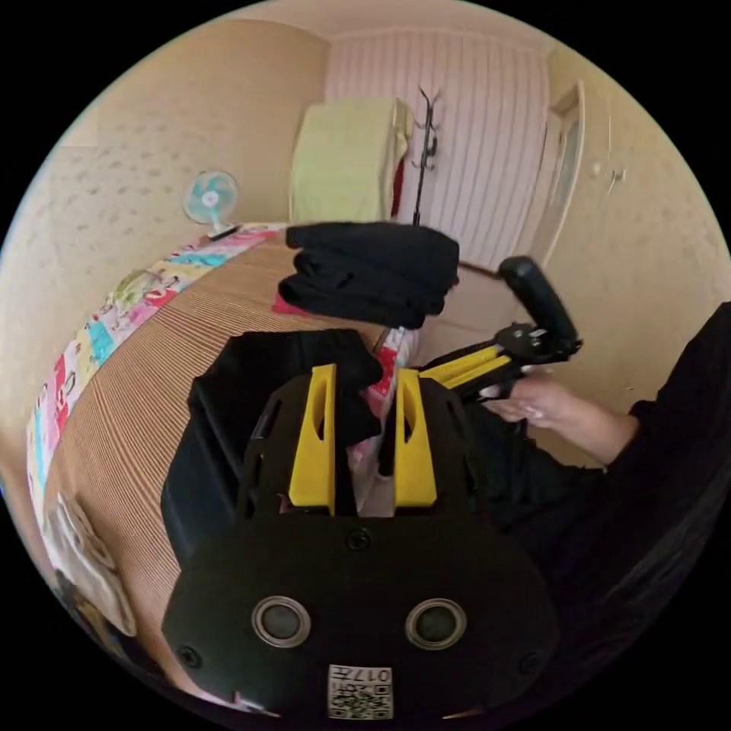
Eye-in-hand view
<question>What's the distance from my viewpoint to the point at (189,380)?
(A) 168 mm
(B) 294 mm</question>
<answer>(B)</answer>
